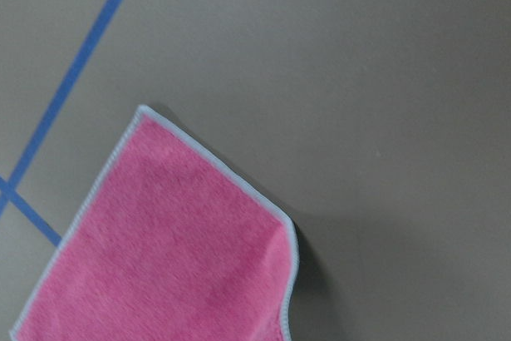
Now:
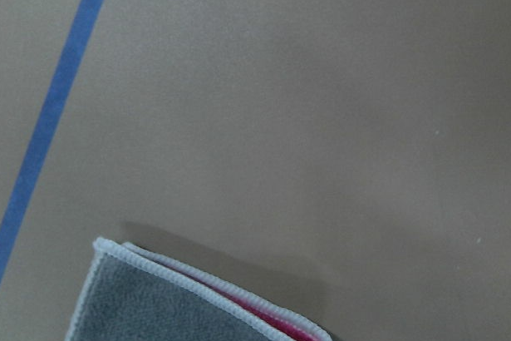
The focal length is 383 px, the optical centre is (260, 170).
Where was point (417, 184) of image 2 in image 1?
[346, 105]
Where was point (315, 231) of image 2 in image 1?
[269, 124]
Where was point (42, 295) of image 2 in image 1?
[82, 131]
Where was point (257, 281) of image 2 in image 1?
[223, 152]
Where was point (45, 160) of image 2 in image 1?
[104, 37]
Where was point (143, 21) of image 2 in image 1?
out of view
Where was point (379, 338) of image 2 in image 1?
[295, 210]
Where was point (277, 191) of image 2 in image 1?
[250, 90]
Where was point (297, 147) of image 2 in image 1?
[270, 62]
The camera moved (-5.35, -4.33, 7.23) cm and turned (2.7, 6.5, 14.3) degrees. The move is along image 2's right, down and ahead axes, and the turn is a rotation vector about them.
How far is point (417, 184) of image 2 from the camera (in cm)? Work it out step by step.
Same point in image 1: (346, 105)
Lens distortion: small
Without the rotation = (346, 105) rotated by (-2.7, -6.5, -14.3) degrees = (285, 111)
Parallax in x = 285 - 417 = -132 px
Pixels from centre = 285 - 260 = 25 px
Depth = (focal length · move right - pixels from centre · move ahead) / parallax = (383 · (-5.35) - 25 · 7.23) / (-132) = (-2049.05 - 180.75) / (-132) = -2229.8 / (-132) = 16.9 cm
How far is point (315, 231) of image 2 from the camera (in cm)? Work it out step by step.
Same point in image 1: (269, 124)
Lens distortion: small
Without the rotation = (269, 124) rotated by (-2.7, -6.5, -14.3) degrees = (217, 146)
Parallax in x = 217 - 315 = -98 px
Pixels from centre = 217 - 260 = -43 px
Depth = (focal length · move right - pixels from centre · move ahead) / parallax = (383 · (-5.35) - (-43) · 7.23) / (-98) = (-2049.05 - (-310.89)) / (-98) = -1738.16 / (-98) = 17.7 cm
